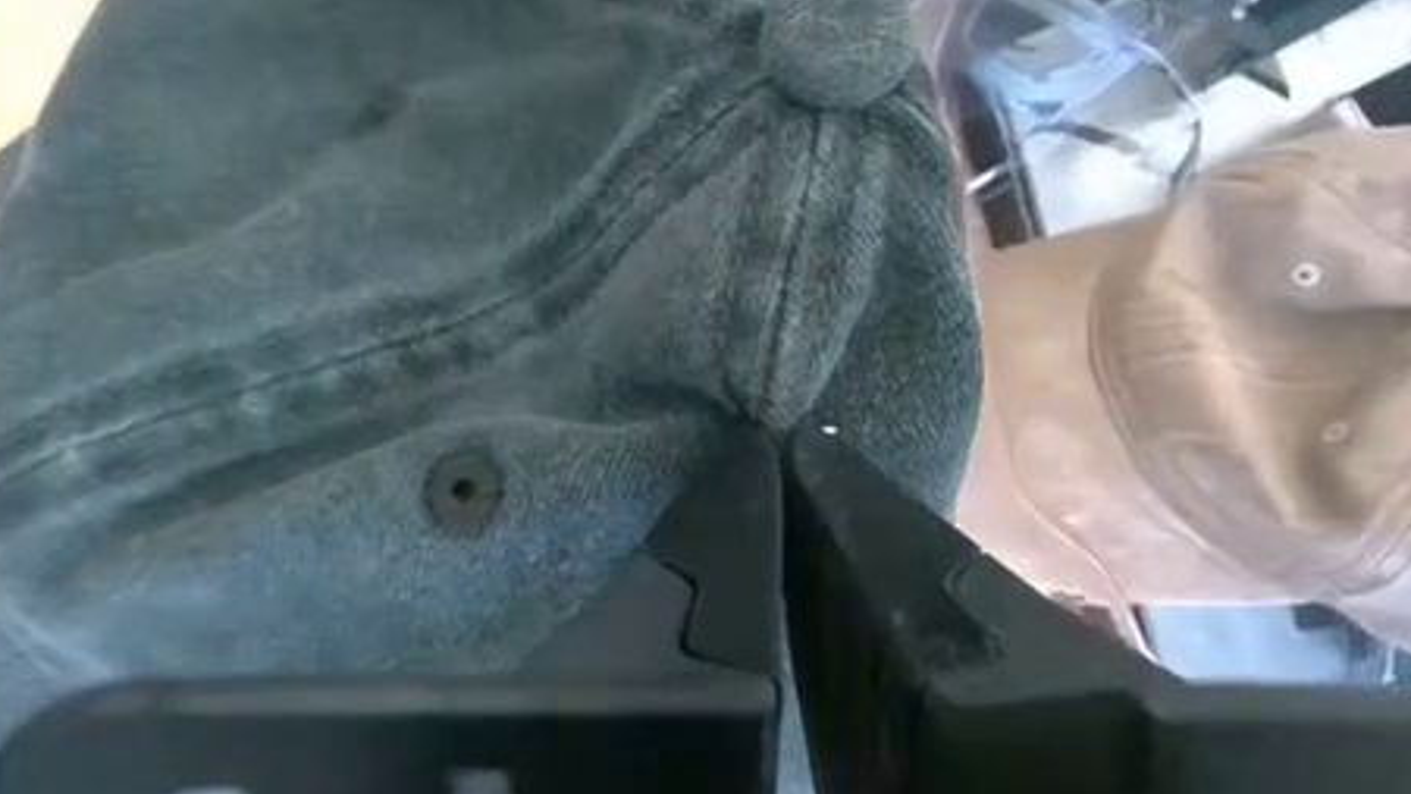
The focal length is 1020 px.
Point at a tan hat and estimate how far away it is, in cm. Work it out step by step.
Position in the image: (1280, 425)
Opposite edges: (1263, 600), (1299, 143)
Size in pixels = sqrt((1299 - 1263)^2 + (600 - 143)^2) = 458 px
True size ≈ 15.8 cm
Distance from the camera = focal length * true size / size in pixels = 1020 * 15.8 / 458 = 35.2 cm
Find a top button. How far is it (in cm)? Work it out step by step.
Position in the image: (835, 17)
Opposite edges: (764, 50), (907, 29)
Size in pixels = sqrt((907 - 764)^2 + (50 - 29)^2) = 145 px
True size ≈ 1.6 cm
Distance from the camera = focal length * true size / size in pixels = 1020 * 1.6 / 145 = 11.3 cm
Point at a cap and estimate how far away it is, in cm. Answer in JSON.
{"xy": [459, 221], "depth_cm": 10.8}
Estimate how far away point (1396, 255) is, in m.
0.330
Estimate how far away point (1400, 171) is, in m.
0.341
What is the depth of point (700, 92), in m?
0.110
